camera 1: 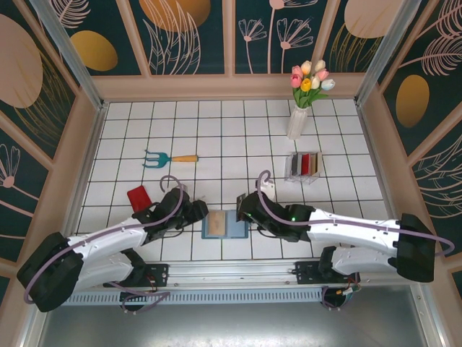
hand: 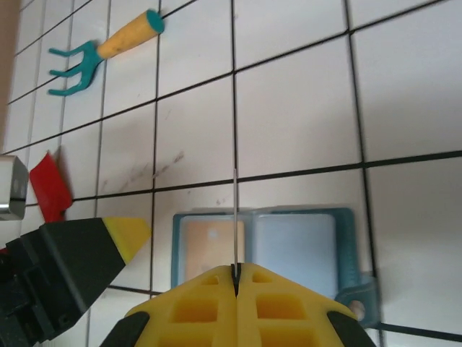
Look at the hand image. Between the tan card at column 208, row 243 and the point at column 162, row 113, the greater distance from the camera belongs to the point at column 162, row 113.
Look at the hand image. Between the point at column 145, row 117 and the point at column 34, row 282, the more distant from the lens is the point at column 145, row 117.
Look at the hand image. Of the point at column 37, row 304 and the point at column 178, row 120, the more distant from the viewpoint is the point at column 178, row 120.
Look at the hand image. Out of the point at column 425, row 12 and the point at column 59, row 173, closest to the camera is the point at column 425, row 12.
